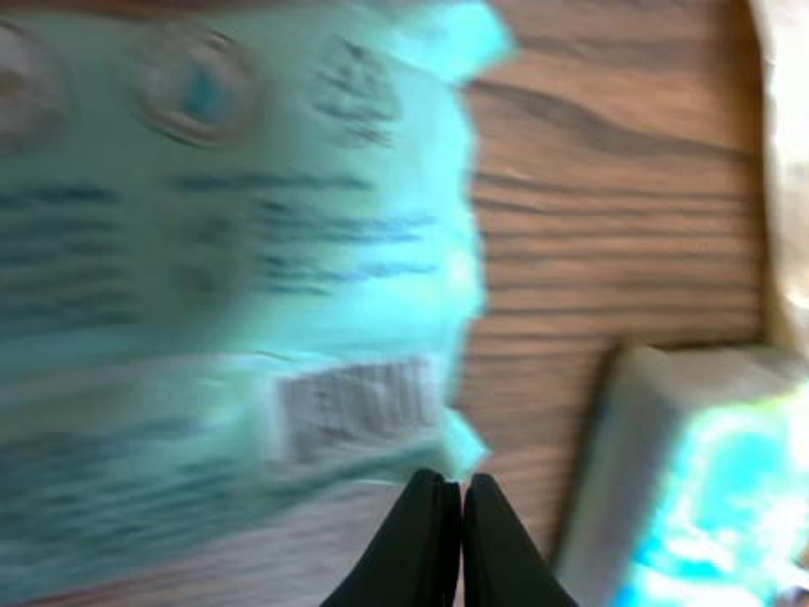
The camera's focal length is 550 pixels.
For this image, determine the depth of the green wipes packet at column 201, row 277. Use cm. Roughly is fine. about 9 cm
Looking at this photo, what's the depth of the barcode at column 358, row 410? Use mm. about 104 mm
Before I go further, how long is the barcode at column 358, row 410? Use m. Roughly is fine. about 0.03 m
